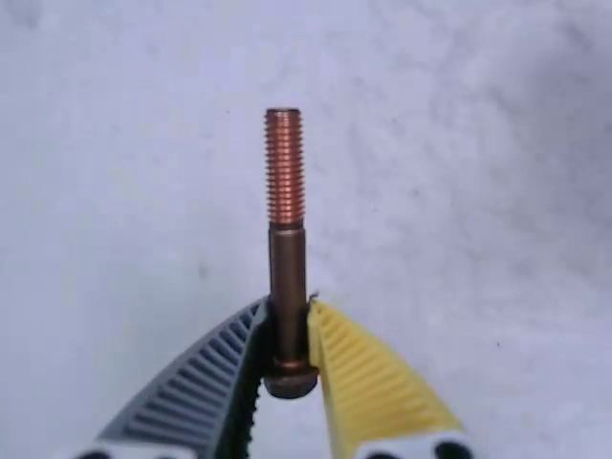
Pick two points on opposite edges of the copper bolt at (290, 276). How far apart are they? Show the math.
Real size ≈ 7.4 cm
Edges: (290, 109), (290, 397)
Size in pixels = 397 - 109 = 288 px
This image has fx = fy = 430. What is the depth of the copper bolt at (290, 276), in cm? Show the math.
Depth = focal length · real size / size in pixels = 430 · 7.4 / 288 = 11.0 cm
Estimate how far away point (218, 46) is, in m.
0.20
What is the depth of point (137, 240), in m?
0.24
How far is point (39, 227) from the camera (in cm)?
24.9
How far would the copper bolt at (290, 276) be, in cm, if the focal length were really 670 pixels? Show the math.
Depth = focal length · real size / size in pixels = 670 · 7.4 / 288 = 17.2 cm
